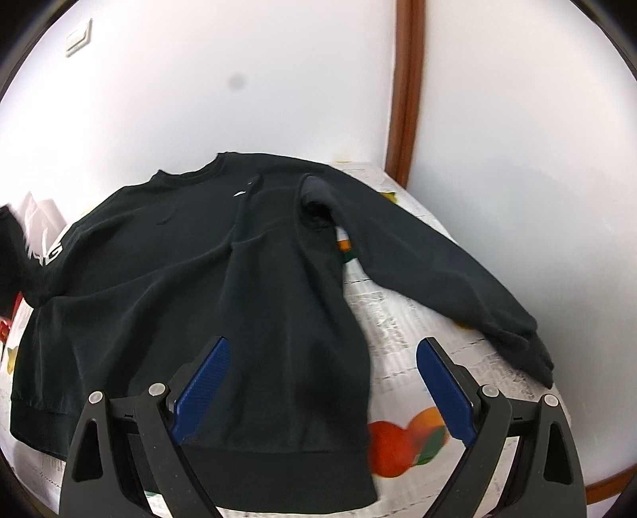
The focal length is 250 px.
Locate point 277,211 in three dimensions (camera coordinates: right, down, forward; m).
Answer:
(-0.070, -0.092, 0.366)

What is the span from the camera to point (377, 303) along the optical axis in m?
0.259

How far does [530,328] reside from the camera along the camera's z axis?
0.683 feet

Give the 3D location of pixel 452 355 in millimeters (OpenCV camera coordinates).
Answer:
(130, 84, 212)

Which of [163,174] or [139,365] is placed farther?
[163,174]

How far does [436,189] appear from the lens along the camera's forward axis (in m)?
0.475

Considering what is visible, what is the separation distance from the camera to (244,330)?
0.712 ft

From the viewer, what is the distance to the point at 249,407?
165mm

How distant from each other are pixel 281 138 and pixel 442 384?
0.543m

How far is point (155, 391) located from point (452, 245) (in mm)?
366

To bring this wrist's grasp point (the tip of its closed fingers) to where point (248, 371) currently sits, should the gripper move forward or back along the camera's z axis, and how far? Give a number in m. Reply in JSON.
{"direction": "forward", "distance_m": 0.058}

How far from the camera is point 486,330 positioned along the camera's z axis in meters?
0.221

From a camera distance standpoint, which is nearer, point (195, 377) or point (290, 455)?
point (195, 377)

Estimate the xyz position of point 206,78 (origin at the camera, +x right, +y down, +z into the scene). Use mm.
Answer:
(-241, -399, 348)

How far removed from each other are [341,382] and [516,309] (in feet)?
0.799

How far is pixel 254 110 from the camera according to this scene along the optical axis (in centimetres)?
42.6

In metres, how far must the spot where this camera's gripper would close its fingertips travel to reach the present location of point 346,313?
0.089

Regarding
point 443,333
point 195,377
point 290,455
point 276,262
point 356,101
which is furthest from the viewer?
point 356,101

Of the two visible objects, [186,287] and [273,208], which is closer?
[186,287]

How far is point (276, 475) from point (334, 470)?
42 mm

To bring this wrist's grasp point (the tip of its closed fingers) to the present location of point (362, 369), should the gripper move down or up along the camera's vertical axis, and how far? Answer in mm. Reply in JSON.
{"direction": "down", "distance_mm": 41}

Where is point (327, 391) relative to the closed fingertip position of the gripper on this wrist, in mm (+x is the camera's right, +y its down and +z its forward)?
(2, 55, 45)

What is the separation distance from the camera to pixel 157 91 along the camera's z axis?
1.081 feet

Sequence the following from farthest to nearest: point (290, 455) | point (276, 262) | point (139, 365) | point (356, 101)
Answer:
point (356, 101) > point (276, 262) > point (139, 365) > point (290, 455)

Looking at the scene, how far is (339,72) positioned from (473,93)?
10.97 inches

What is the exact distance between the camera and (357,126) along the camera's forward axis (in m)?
0.497

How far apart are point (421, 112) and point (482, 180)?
23.2 cm
